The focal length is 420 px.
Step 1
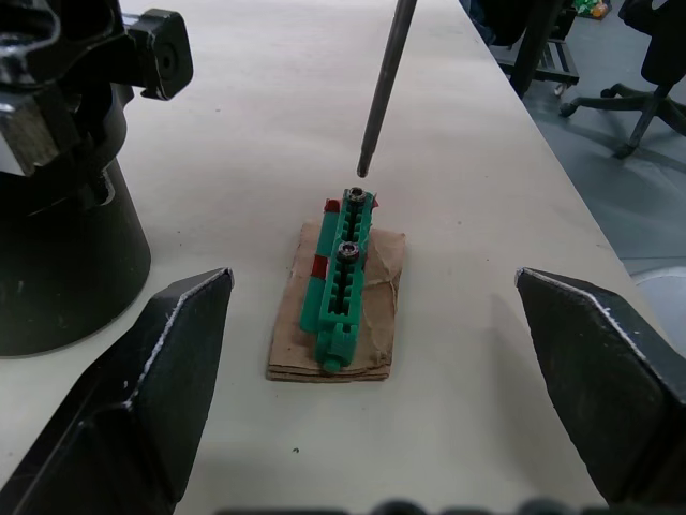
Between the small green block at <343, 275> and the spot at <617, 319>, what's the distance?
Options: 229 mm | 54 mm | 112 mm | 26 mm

54 mm

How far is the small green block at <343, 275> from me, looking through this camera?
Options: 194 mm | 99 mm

99 mm

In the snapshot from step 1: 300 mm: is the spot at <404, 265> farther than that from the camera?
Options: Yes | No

No

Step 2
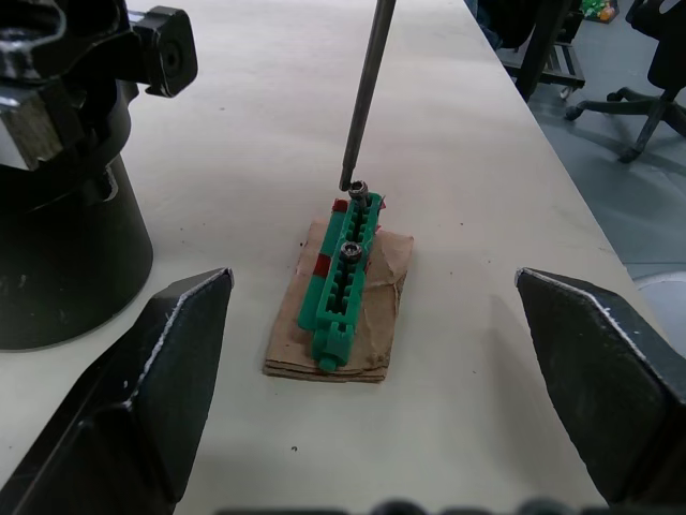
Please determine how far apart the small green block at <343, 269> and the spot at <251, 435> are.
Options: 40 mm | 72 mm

40 mm

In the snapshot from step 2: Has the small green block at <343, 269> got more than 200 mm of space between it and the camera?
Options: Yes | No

No

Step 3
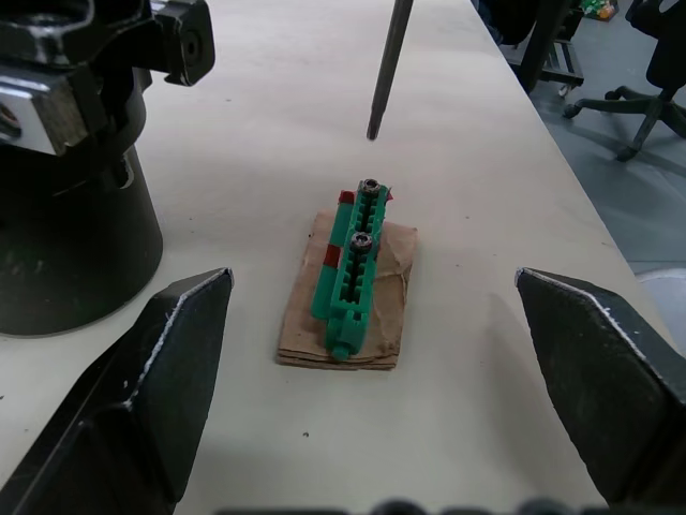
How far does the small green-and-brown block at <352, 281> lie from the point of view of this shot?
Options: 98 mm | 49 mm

98 mm

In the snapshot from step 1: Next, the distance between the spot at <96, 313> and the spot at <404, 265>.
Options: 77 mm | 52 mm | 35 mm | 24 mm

77 mm

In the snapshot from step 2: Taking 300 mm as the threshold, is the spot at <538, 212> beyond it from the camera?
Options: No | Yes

No

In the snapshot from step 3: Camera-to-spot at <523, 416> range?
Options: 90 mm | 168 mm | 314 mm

90 mm

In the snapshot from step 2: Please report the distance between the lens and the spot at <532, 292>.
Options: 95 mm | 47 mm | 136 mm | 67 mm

95 mm

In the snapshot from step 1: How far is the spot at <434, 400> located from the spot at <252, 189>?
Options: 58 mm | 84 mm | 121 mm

84 mm

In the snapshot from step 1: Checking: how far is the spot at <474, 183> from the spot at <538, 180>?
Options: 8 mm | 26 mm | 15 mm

26 mm

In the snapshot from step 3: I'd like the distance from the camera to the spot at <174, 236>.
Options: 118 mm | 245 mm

118 mm

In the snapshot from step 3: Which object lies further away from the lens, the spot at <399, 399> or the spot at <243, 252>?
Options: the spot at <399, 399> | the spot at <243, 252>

the spot at <243, 252>

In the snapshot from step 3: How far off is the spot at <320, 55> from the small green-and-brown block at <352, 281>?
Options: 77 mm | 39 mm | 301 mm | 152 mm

152 mm

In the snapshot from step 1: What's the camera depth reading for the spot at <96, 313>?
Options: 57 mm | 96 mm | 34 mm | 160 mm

96 mm

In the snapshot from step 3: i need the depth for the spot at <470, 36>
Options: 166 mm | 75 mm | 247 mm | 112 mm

247 mm

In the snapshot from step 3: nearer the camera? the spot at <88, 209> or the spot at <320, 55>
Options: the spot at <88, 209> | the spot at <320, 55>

the spot at <88, 209>

